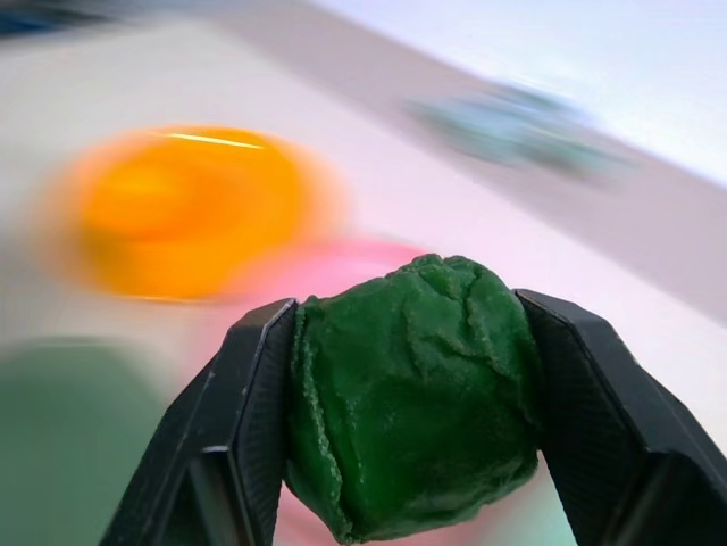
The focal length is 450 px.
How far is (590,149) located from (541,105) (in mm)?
85

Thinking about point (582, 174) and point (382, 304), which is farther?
point (582, 174)

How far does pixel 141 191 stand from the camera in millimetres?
354

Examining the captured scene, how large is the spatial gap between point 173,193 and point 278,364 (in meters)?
0.318

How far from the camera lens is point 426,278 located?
87mm

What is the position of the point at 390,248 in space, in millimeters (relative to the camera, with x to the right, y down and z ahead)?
(23, -17, 321)

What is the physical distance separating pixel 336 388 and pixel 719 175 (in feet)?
1.768

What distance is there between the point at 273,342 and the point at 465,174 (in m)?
0.378

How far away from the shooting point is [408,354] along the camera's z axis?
0.076 meters

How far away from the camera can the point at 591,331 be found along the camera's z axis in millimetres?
72

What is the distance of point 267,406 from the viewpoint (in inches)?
2.79

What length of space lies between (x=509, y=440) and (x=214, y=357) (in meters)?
0.052

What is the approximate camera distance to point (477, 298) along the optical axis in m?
0.084

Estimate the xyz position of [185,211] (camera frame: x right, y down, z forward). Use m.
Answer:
(-0.133, -0.048, 0.347)

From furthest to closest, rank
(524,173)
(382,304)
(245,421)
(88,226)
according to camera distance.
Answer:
(524,173), (88,226), (382,304), (245,421)

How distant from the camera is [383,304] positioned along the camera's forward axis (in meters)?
0.083

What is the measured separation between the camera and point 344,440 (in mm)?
74

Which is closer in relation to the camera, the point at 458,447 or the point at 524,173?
the point at 458,447

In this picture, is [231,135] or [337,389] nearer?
[337,389]

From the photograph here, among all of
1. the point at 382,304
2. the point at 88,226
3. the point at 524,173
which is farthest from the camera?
the point at 524,173

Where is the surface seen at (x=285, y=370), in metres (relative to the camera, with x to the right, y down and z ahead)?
(-0.013, 0.018, 0.083)

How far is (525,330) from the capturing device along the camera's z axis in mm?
83

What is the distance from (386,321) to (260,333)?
0.073ft
